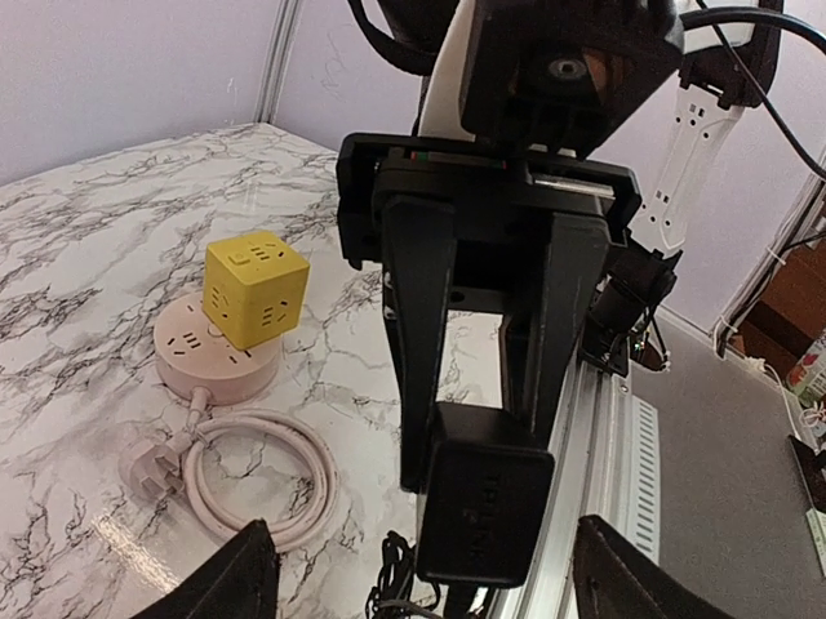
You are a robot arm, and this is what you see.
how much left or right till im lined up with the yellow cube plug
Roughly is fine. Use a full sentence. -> The side-to-side move that centers the gripper on the yellow cube plug is 11 cm left.
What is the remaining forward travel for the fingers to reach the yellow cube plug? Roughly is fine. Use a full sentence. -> Measured along the approach axis, the fingertips are short of the yellow cube plug by 20 cm.
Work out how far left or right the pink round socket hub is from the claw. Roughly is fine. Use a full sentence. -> Relative to the jaws, the side-to-side position of the pink round socket hub is 16 cm left.
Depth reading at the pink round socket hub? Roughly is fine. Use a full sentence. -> Relative to the camera, the pink round socket hub sits at a depth of 28 cm.
